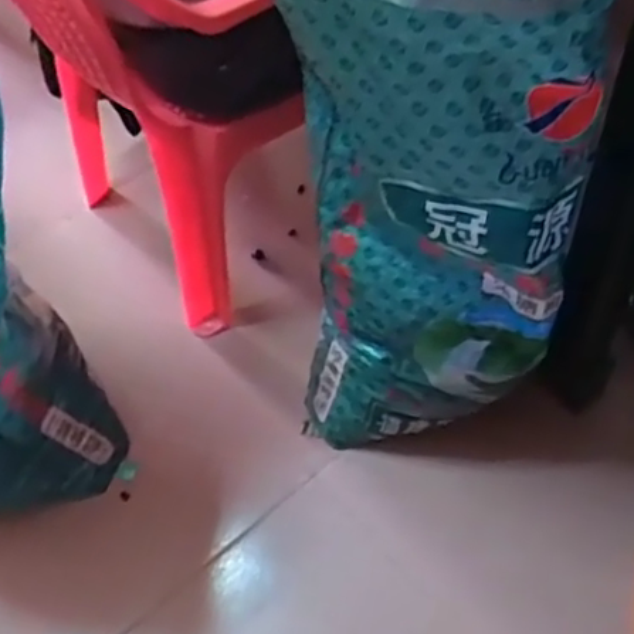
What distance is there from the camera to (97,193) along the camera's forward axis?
1.307m

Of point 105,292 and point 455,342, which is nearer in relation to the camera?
point 455,342

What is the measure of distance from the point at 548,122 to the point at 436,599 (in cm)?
64.1

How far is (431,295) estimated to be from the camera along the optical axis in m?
0.844

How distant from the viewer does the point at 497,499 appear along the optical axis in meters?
1.015

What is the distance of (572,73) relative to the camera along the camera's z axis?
60.1 centimetres

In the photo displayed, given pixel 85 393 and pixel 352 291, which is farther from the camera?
pixel 85 393

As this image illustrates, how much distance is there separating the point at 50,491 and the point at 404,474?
44.0cm

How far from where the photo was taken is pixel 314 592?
1.031 metres

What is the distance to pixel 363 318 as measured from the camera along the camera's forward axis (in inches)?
35.23

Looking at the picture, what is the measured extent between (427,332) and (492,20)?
0.378 meters

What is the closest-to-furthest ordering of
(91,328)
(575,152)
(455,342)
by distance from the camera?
(575,152) < (455,342) < (91,328)

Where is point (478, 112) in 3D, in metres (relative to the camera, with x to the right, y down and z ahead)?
(0.126, -0.158, 0.626)

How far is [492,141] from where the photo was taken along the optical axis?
0.638 m

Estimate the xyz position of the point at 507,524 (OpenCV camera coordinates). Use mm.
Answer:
(242, 264, 1014)

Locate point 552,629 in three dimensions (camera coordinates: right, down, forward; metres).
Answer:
(0.297, 0.394, 0.998)

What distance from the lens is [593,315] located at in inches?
37.55

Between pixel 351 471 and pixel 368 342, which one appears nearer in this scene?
pixel 368 342

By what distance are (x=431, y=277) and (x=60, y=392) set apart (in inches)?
18.47

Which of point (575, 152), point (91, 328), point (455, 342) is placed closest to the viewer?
point (575, 152)

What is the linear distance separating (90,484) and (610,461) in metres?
0.652

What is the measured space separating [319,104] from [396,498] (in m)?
0.501

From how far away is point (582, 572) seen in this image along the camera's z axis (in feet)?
3.271
